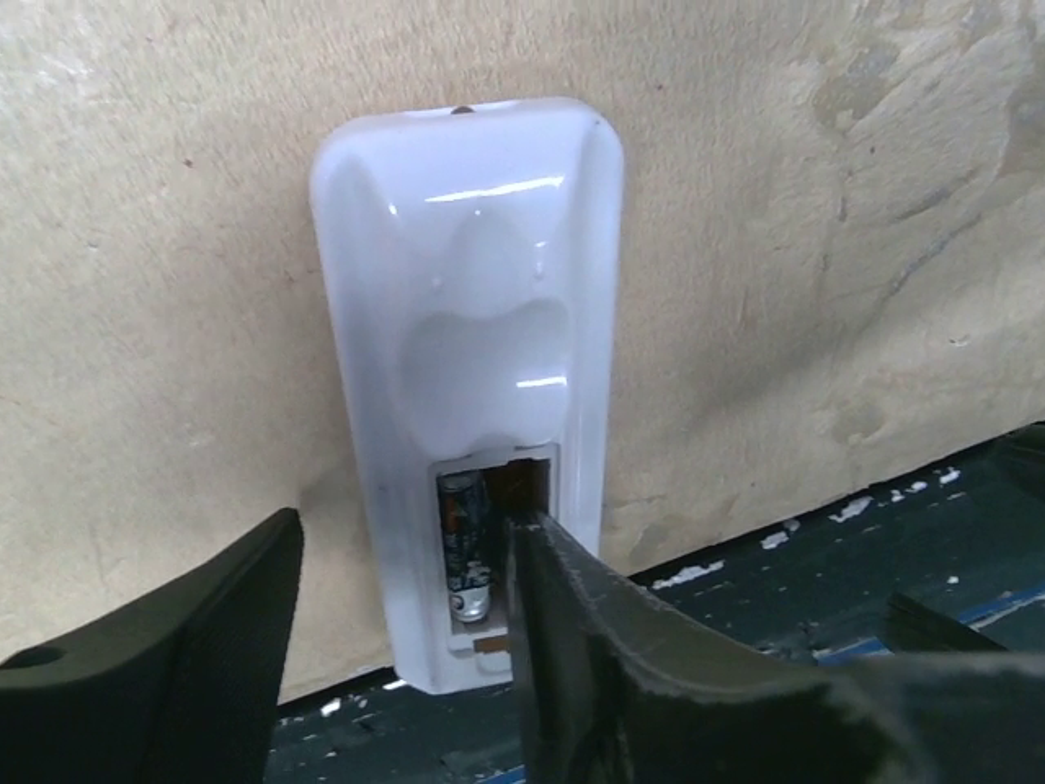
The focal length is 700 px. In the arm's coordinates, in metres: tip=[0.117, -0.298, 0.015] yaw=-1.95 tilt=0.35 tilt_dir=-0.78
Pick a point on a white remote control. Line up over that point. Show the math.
White remote control: pixel (464, 327)
Spot straight below the gripper: (410, 513)
Offset right in the picture ≈ 0.008 m
Offset up in the picture ≈ 0.048 m
Picture right, in the arm's axes = (cos(yaw), sin(yaw)) = (cos(-1.95), sin(-1.95)) = (-0.370, -0.929)
Picture up, in the arm's axes = (-sin(yaw), cos(yaw)) = (0.929, -0.370)
Move = offset right × picture right + offset up × picture up = 0.008 × (-0.370, -0.929) + 0.048 × (0.929, -0.370) = (0.042, -0.025) m
Goal = tip + move = (0.117, -0.298) + (0.042, -0.025) = (0.159, -0.323) m
Length of the move = √(0.042² + (-0.025)²) = 0.049 m
Lined up already (within 0.02 m)? 0.049 ≥ 0.02, so no
